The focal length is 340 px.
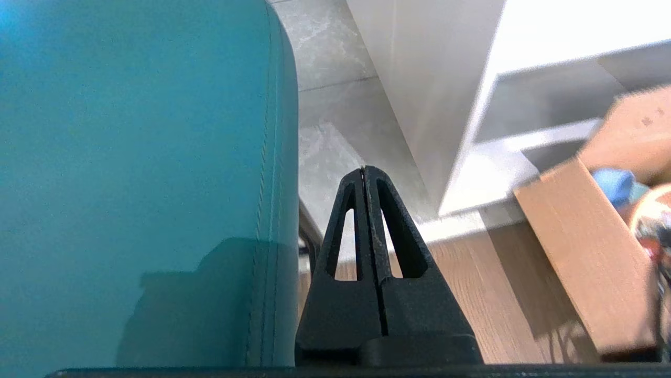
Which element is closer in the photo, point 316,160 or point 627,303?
point 627,303

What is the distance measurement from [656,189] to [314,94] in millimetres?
804

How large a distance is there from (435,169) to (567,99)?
39.1 cm

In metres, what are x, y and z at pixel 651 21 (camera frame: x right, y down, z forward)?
(0.368, -0.195, 0.386)

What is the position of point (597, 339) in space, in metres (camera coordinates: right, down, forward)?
(0.400, 0.229, 0.504)

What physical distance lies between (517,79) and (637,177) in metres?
0.340

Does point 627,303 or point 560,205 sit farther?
point 560,205

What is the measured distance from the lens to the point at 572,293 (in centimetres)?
54.9

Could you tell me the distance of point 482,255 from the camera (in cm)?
72.9

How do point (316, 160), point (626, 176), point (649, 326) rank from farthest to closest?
point (316, 160), point (626, 176), point (649, 326)

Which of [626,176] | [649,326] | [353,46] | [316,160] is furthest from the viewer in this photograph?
[353,46]

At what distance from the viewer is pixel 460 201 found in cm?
67.8

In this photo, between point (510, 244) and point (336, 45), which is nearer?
point (510, 244)

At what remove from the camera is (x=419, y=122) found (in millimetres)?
758

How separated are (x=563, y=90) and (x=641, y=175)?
27.5cm

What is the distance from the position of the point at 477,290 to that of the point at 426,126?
0.357 metres

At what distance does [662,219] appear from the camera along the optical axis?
0.571 m

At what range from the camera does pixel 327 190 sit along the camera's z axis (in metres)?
0.832

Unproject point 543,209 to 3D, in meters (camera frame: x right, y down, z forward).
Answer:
(0.392, 0.038, 0.628)

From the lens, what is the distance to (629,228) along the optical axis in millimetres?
528

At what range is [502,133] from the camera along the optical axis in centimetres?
75.3

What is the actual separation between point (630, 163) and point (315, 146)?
26.37 inches

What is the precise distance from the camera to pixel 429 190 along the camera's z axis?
0.776 meters
